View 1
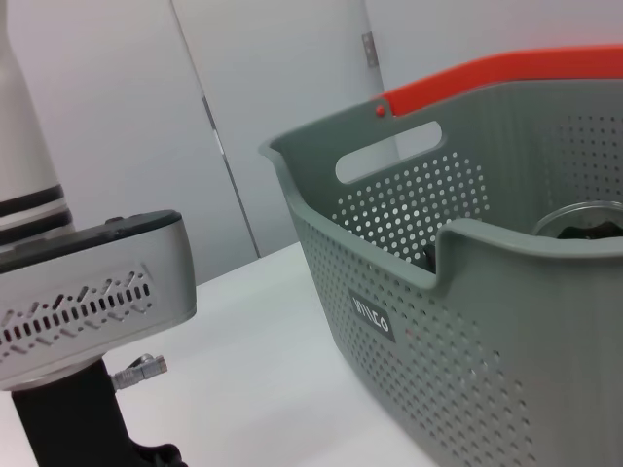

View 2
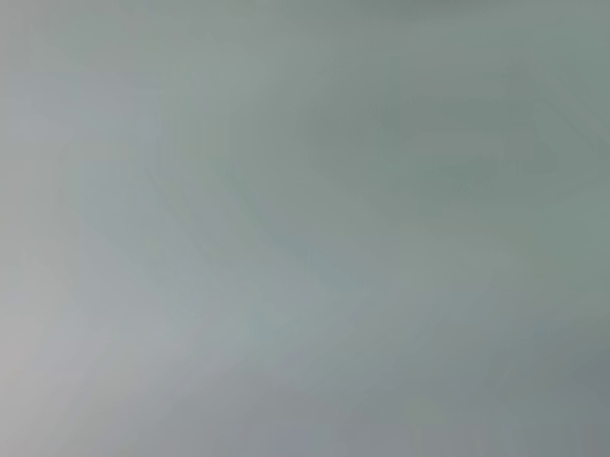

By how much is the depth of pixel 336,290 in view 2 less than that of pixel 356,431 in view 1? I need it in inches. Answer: 6.1 inches
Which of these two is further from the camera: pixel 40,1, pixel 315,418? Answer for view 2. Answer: pixel 40,1
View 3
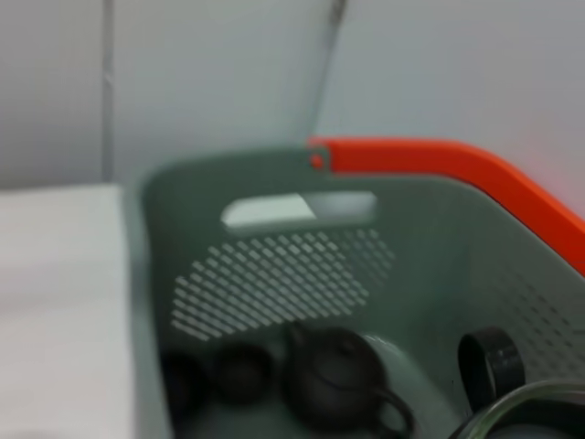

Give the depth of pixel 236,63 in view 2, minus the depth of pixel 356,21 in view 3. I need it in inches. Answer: -9.1 inches
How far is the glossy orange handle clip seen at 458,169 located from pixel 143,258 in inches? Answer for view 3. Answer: about 9.2 inches
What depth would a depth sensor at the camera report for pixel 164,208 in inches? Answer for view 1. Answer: about 31.3 inches
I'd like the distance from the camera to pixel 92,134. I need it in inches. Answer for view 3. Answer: about 24.5 inches
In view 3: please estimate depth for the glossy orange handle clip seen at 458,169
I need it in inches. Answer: about 15.1 inches
